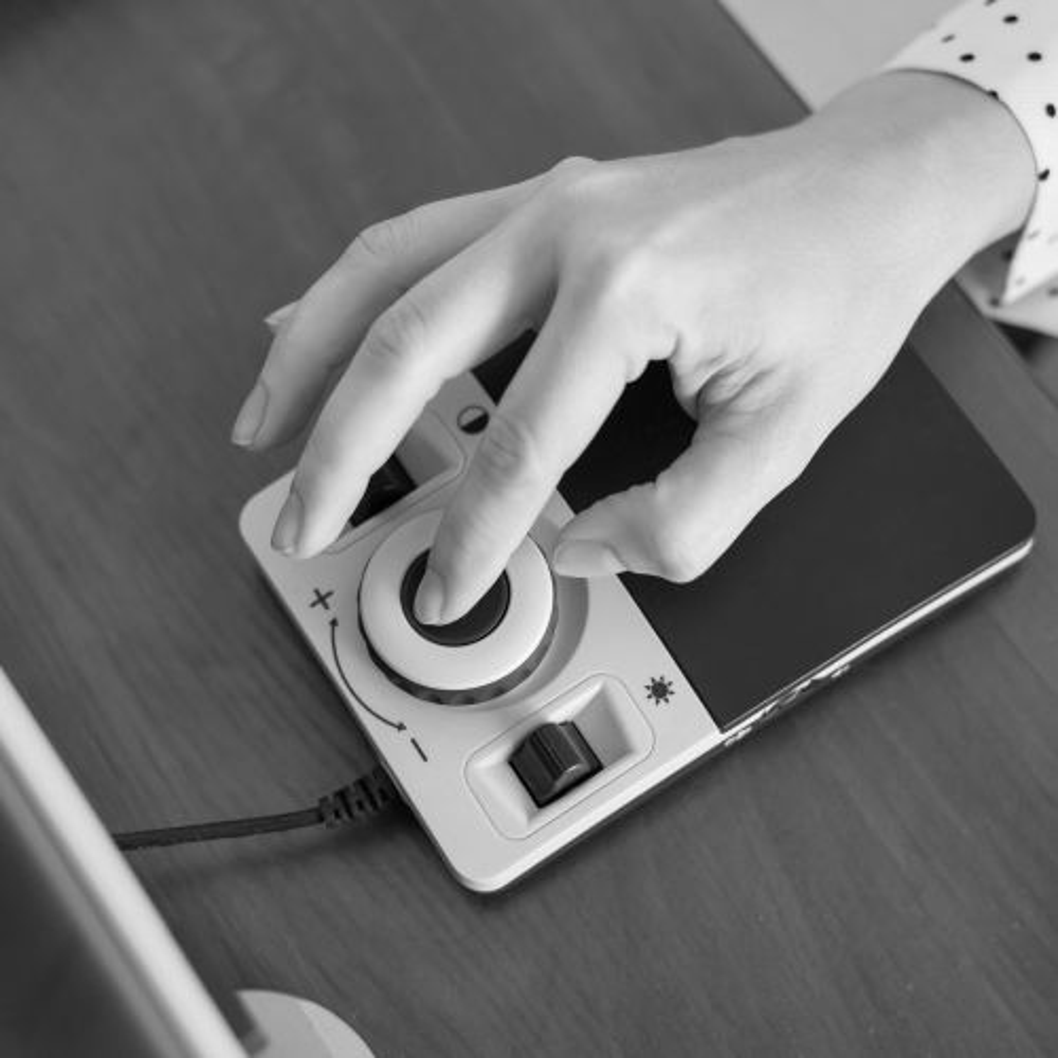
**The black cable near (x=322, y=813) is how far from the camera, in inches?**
About 16.9 in from the camera.

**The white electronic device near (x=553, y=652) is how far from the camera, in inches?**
About 17.2 in from the camera.

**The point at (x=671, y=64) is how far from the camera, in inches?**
About 20.4 in from the camera.

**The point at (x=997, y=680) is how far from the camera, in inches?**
About 17.7 in from the camera.

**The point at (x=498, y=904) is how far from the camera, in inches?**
About 16.9 in from the camera.

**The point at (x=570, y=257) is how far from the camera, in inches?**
About 16.6 in from the camera.

